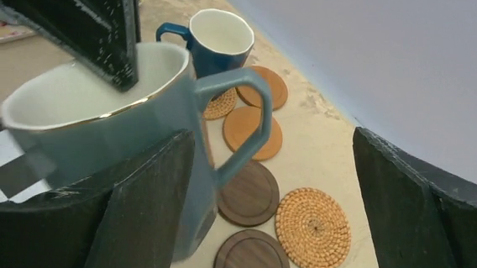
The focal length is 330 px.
Prompt: To come at the teal-grey cup at pixel <71, 123> from its side facing away from the gripper, should you approach it from its right or left, in the camera's view?
Response: left

Prompt: If the camera had to face away from the teal-grey cup at pixel <71, 123>, which way would it rotate, left or right?
Response: right

Prompt: Suppose a grasp at the current spot misses the dark blue cup at pixel <219, 38>. Seen from the camera, which side of the dark blue cup at pixel <219, 38> did the empty grasp land on, left or right?
Response: right

Prompt: Imagine walking toward the camera from a point far beyond both objects along its line of sight. Which would you reach second, the teal-grey cup at pixel <71, 123> or the dark blue cup at pixel <219, 38>?
Response: the teal-grey cup

